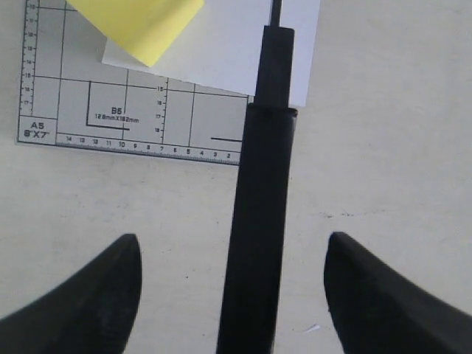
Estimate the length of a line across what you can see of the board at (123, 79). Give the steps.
Physical size ≈ 14.9 cm
Edge pixels: (22, 69), (221, 90)
Size in pixels = √((221 − 22)² + (90 − 69)²) = 200 px
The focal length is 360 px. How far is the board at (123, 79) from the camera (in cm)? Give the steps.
Distance from the camera = focal length × physical size ÷ size in pixels = 360 × 14.9 ÷ 200 = 26.8 cm
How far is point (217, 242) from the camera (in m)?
0.309
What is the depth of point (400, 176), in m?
0.294
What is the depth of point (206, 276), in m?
0.312
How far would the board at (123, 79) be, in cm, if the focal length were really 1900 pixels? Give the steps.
Distance from the camera = focal length × physical size ÷ size in pixels = 1900 × 14.9 ÷ 200 = 141.6 cm
